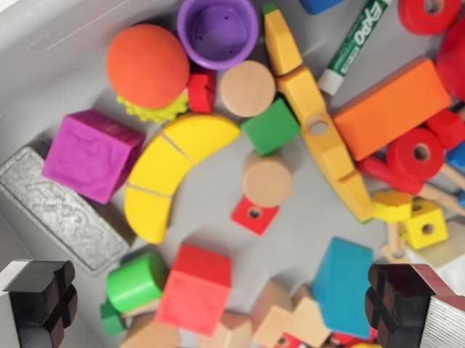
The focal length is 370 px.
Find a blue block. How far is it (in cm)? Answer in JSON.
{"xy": [341, 284], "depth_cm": 34.8}
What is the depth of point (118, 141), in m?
0.289
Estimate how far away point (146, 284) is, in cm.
33.8
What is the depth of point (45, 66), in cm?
27.5
